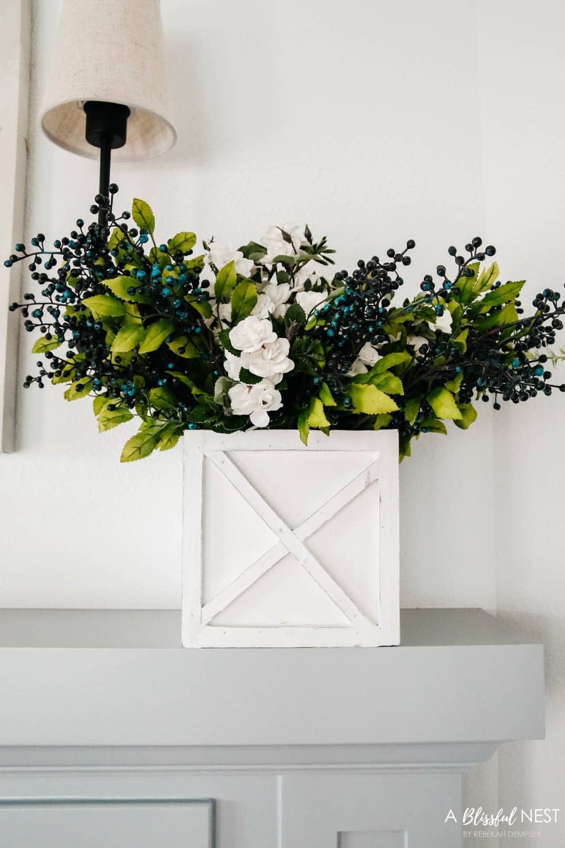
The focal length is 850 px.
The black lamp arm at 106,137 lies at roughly 95.8 centimetres from the camera.
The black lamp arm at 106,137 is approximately 4.6 centimetres in width.
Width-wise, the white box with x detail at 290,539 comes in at 23.1 centimetres.
